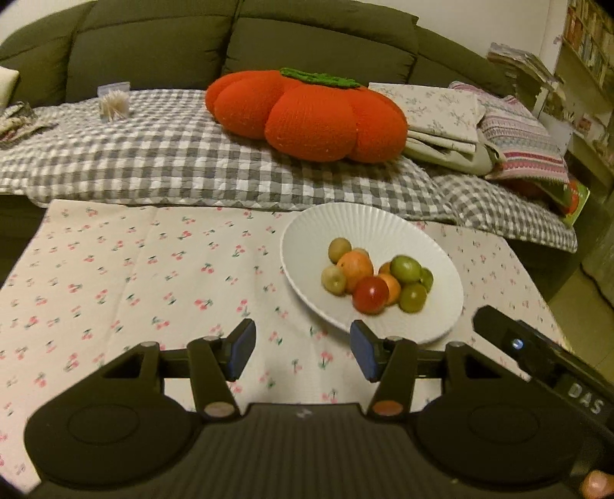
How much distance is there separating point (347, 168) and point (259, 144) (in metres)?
0.143

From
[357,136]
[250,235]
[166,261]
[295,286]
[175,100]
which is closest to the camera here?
[295,286]

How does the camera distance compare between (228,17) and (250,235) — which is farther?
(228,17)

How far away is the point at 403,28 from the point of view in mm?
673

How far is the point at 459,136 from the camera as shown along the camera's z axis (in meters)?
0.528

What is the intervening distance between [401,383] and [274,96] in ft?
1.285

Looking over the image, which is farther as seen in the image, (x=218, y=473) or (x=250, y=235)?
(x=250, y=235)

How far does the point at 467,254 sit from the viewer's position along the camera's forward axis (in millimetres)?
412

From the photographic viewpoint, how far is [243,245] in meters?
0.327

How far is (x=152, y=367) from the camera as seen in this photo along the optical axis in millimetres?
75

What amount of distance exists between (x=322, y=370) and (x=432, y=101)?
2.245ft

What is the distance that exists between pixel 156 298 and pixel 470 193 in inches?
23.14

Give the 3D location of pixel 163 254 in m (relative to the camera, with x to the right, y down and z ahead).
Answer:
(-0.159, -0.005, 0.299)

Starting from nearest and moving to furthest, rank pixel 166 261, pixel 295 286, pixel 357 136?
1. pixel 295 286
2. pixel 166 261
3. pixel 357 136

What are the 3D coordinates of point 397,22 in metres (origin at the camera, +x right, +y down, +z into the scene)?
(0.313, -0.785, 0.667)

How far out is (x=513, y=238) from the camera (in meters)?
0.502

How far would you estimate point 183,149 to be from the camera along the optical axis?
1.193ft

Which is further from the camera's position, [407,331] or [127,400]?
[407,331]

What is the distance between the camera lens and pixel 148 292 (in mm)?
257

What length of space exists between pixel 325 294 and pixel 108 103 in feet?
1.785

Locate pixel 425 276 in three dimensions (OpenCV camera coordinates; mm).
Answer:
(134, 20, 293)

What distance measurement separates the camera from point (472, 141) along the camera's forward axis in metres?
0.519

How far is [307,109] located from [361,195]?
14.9cm
